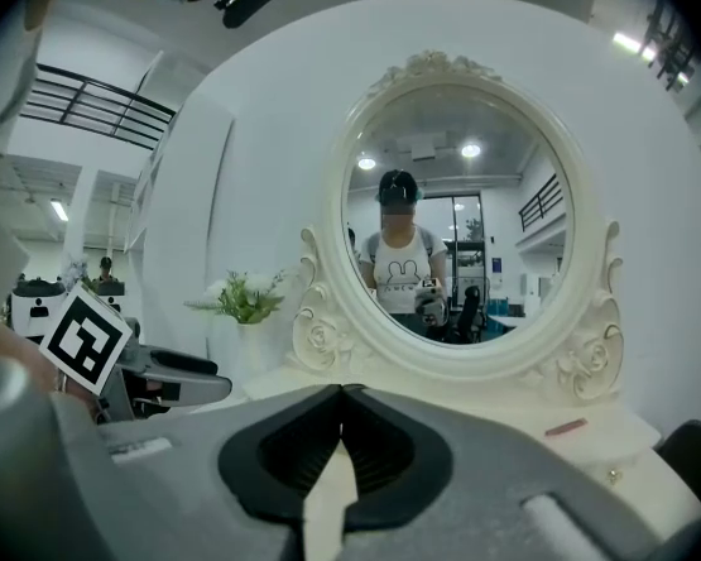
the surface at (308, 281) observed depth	16.0 inches
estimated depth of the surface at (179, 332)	22.6 inches
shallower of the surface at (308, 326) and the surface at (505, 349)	the surface at (505, 349)
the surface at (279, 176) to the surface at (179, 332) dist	27.3 inches
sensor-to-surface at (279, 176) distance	20.2 inches
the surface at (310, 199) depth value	17.9 inches
